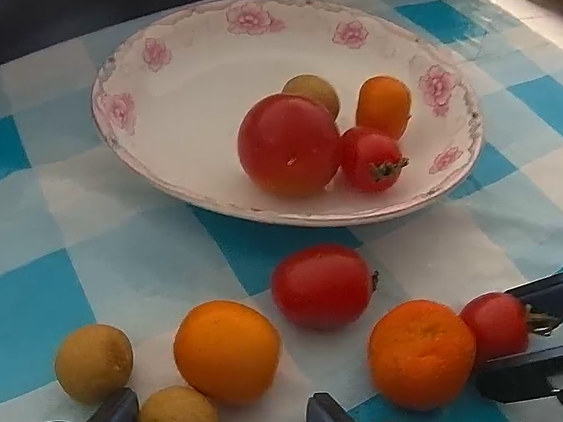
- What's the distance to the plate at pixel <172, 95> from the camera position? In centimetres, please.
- 25.6 centimetres
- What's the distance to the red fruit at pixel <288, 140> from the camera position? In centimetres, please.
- 19.3 centimetres
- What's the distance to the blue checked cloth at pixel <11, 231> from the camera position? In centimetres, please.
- 21.7 centimetres
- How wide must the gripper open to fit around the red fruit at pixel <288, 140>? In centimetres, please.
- 4.1 centimetres
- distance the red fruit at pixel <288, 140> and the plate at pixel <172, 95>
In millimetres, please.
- 92 millimetres
